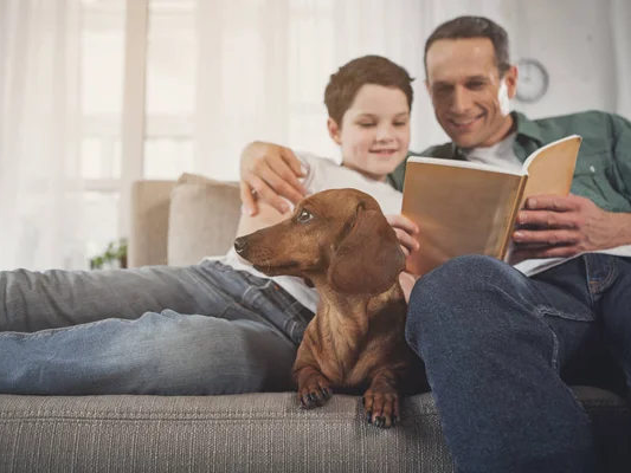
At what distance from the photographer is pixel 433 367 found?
0.67 meters

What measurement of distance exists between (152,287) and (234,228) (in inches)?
19.6

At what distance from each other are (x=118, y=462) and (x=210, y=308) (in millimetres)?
443

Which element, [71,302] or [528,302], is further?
[71,302]

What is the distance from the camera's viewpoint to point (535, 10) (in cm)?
221

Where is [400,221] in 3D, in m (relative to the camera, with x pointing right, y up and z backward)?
(0.15, 0.03, -0.99)

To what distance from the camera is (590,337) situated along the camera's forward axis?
2.75 ft

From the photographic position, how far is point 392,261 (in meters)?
0.80

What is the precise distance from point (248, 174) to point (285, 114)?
3.78ft

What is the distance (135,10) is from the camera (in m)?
2.56

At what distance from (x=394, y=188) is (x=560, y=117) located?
500 mm

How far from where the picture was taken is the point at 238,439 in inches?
29.5

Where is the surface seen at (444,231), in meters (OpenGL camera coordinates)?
(0.23, 0.01, -1.01)

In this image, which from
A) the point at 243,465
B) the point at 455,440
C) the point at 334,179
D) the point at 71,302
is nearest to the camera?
the point at 455,440

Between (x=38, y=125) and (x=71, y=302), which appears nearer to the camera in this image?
(x=71, y=302)

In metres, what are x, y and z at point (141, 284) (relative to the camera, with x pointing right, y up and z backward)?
(-0.36, -0.10, -1.17)

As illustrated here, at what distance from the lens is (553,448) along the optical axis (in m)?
0.57

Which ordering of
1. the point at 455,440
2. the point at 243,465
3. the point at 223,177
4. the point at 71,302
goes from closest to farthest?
1. the point at 455,440
2. the point at 243,465
3. the point at 71,302
4. the point at 223,177

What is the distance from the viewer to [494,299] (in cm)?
71

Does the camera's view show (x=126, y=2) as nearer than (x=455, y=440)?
No

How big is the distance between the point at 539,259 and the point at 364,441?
53 cm

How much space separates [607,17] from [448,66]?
108 cm

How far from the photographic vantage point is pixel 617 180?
1313 mm
